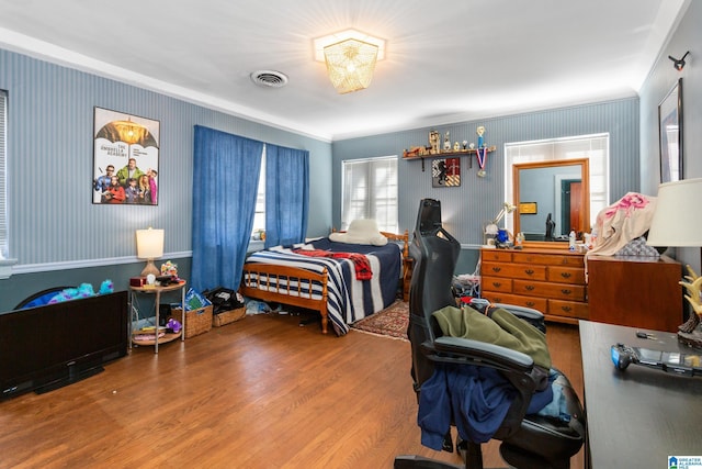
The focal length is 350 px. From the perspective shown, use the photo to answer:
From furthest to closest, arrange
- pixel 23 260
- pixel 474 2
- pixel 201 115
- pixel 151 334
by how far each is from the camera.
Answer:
pixel 201 115, pixel 151 334, pixel 23 260, pixel 474 2

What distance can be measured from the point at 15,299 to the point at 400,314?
3536 millimetres

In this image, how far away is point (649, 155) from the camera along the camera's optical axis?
10.5 ft

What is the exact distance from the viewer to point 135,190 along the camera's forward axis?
341 centimetres

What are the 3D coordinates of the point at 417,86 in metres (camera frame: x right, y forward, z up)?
(0.69, 3.68, 1.54)

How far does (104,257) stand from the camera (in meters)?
3.21

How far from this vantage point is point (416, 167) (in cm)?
521

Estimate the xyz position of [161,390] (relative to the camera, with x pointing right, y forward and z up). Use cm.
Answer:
(-131, 244, -108)

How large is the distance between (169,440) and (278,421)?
576 millimetres

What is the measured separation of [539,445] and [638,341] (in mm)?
661

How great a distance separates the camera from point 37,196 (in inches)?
110

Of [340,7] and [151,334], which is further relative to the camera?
[151,334]

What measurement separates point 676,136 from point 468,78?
5.82ft

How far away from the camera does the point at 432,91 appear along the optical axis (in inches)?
151

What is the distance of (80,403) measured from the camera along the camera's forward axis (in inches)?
89.0

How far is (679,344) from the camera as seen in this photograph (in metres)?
1.37

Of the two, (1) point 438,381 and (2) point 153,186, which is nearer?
(1) point 438,381

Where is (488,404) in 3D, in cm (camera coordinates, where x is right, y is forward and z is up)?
(47, 121, -58)

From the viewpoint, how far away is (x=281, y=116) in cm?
482

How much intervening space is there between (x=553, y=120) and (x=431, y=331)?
152 inches

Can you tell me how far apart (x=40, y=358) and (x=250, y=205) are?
8.31ft

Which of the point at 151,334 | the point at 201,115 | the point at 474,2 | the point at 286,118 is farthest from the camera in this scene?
the point at 286,118

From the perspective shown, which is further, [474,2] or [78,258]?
[78,258]
